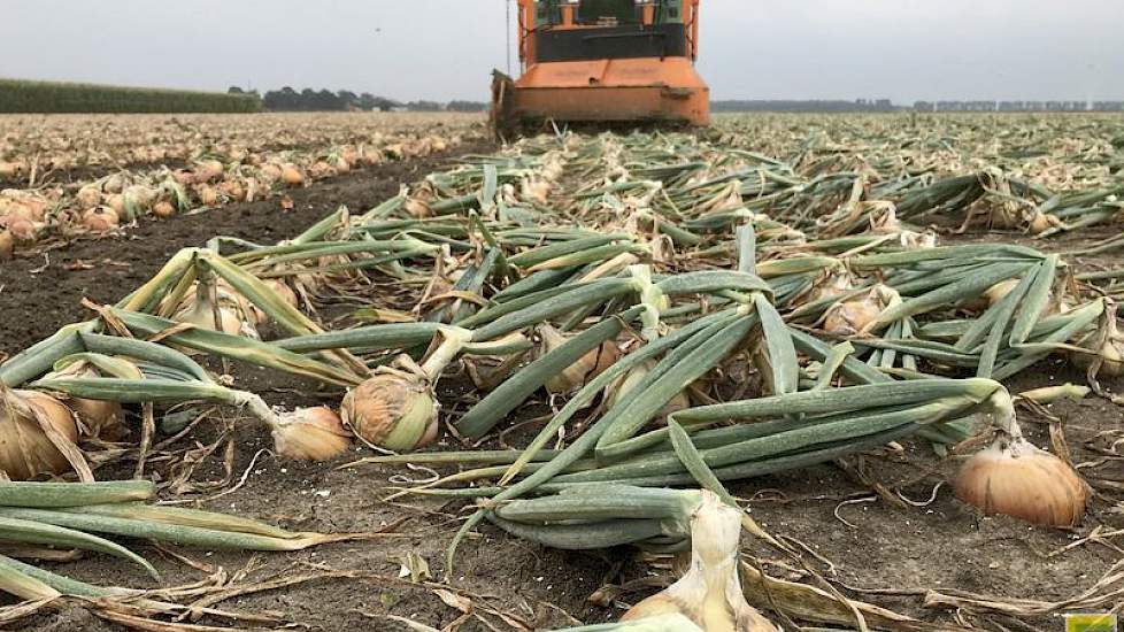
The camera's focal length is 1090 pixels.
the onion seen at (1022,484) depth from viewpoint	72.8cm
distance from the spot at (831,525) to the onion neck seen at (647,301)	23.1cm
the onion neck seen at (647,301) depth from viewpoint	87.5cm
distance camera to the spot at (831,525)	75.0cm
